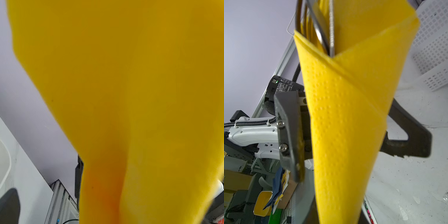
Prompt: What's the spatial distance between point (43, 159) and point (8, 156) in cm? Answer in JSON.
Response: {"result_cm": 30.4}

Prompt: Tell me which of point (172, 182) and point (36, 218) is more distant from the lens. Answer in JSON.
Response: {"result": "point (36, 218)"}

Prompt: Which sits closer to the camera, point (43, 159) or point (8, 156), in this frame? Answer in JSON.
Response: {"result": "point (8, 156)"}

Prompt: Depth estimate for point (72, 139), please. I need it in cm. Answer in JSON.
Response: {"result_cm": 7.0}

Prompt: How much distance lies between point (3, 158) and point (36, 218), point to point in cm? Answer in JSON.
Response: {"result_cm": 19.6}

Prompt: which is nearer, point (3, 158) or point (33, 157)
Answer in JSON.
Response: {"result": "point (3, 158)"}

